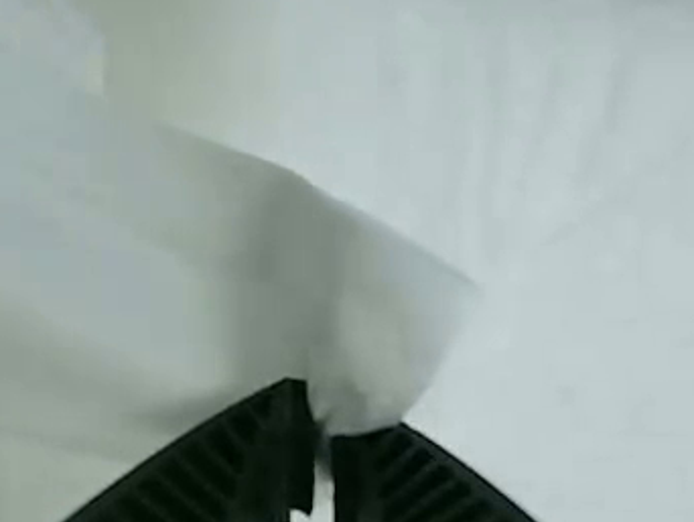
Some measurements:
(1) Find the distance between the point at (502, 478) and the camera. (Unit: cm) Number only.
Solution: 19.1
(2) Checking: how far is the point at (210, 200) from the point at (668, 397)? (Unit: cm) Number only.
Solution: 10.1
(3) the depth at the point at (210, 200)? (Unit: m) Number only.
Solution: 0.165
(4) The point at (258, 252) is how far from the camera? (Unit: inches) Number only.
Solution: 6.5
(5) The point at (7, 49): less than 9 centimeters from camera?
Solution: Nope
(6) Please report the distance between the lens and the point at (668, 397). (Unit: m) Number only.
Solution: 0.186
